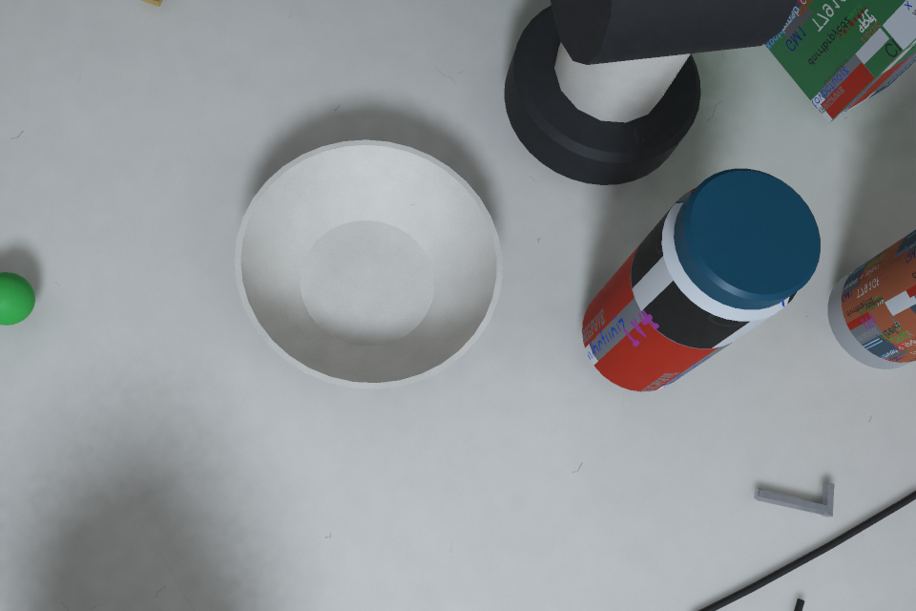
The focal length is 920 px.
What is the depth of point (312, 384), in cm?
47.0
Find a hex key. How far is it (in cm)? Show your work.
Position in the image: (801, 502)
Endpoints: (756, 499), (833, 499)
Span in pixels = 833 − 756 = 77 px
Real span ≈ 4.2 cm
Distance = focal length × real span ÷ span in pixels = 920 × 4.2 ÷ 77 = 50.2 cm
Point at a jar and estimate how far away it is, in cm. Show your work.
Position in the image: (702, 279)
Endpoints: (657, 224), (738, 337)
Span in pixels = √((738 − 657)² + (337 − 224)²) = 139 px
Real span ≈ 5.9 cm
Distance = focal length × real span ÷ span in pixels = 920 × 5.9 ÷ 139 = 39.1 cm
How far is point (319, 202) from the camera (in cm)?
48.8
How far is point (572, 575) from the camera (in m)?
0.458
